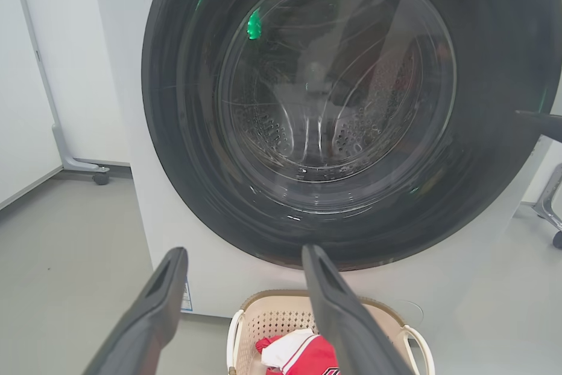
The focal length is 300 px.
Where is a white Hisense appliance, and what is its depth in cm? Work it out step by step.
Position in the image: (321, 103)
Opposite edges: (131, 162), (538, 162)
Apparent span = 538 − 131 = 407 px
Physical span ≈ 54.2 cm
Distance = focal length × physical span / apparent span = 300 × 54.2 / 407 = 40.0 cm
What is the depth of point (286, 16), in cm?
34.7
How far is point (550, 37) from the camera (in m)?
0.246
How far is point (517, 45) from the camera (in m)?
0.268
